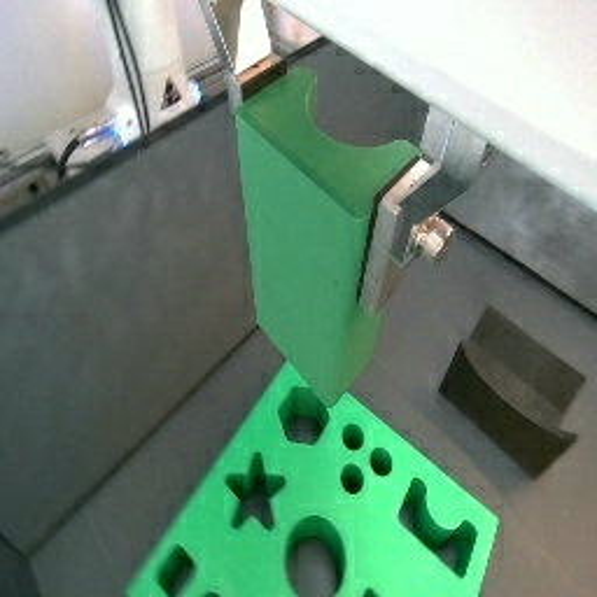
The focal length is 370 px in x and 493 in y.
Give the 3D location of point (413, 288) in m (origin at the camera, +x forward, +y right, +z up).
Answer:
(0.529, 0.178, 0.014)

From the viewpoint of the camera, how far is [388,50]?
0.076 metres

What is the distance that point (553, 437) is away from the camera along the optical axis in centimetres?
35.2

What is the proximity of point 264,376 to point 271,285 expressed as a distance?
289 millimetres

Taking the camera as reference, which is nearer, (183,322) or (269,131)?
(269,131)

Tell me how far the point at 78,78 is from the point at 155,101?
34.8 cm

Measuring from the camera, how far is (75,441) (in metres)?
0.375

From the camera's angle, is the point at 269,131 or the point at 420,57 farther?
the point at 269,131

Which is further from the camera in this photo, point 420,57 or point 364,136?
point 364,136

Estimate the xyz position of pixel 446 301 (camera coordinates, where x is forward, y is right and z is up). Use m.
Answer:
(0.516, 0.220, -0.001)

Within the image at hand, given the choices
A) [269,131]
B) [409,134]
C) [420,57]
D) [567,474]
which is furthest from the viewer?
[409,134]

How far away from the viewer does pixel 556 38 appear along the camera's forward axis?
5.8 cm

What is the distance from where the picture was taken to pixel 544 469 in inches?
14.83

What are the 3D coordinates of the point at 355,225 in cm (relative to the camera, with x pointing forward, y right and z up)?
(11.2, 2.0, 1.8)

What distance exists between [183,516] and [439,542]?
241 mm

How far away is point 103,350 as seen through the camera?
1.277ft

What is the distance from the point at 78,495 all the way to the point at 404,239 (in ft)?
1.328

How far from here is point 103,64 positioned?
2.651 ft

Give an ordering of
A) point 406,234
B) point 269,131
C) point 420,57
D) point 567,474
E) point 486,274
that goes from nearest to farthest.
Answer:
point 420,57, point 406,234, point 269,131, point 567,474, point 486,274

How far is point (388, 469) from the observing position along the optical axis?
365mm

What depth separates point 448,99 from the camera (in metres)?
0.071

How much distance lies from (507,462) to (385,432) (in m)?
0.153

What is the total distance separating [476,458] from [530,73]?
413mm
